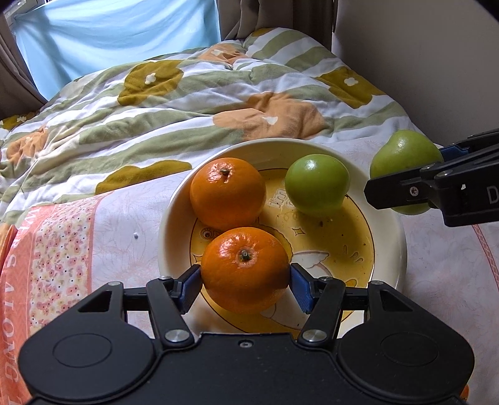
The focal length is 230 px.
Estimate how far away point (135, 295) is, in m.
0.093
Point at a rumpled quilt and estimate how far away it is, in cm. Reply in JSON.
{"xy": [187, 103], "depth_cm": 60.8}
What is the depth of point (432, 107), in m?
0.583
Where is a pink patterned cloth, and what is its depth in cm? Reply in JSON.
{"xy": [62, 237], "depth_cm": 21.0}
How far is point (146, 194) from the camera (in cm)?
24.1
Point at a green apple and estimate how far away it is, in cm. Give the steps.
Position in the image: (317, 185)
Opposite edges: (286, 172), (345, 196)
Apparent span = sqrt((345 - 286)^2 + (196 - 172)^2) = 64 px
Actual span ≈ 5.2 cm
Distance = focal length * actual span / apparent span = 230 * 5.2 / 64 = 18.7 cm
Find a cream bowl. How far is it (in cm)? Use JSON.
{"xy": [394, 249], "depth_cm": 16.2}
